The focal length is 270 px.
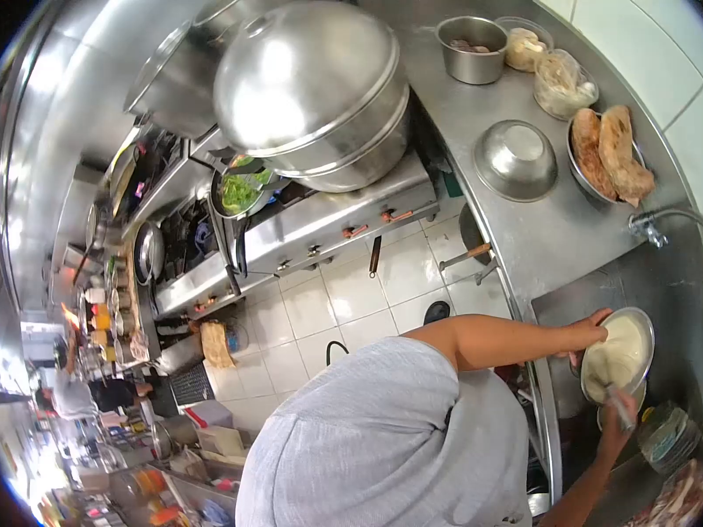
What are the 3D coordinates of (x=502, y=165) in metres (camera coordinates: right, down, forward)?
(0.249, -0.165, 0.378)

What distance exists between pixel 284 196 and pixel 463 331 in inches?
24.74

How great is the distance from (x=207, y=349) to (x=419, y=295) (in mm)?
1310

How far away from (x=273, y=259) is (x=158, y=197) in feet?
2.049

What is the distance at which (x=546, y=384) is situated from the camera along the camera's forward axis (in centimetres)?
35.3

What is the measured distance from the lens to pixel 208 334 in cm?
148.4

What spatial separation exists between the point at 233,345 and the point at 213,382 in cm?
44.0

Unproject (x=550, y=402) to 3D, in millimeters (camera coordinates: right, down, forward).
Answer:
(355, 253, 341)

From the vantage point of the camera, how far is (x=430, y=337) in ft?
0.989

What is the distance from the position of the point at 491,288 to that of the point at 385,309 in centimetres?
54.9

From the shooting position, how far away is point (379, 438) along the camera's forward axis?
13.1 centimetres

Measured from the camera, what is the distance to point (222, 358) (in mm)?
1365

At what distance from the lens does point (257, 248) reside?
850mm

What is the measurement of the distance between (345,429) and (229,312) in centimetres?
176.6

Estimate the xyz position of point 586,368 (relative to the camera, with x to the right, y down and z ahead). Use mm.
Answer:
(401, 182, 305)

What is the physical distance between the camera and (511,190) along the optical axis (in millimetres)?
399

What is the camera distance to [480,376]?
1.137ft

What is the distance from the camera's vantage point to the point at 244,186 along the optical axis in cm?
78.2
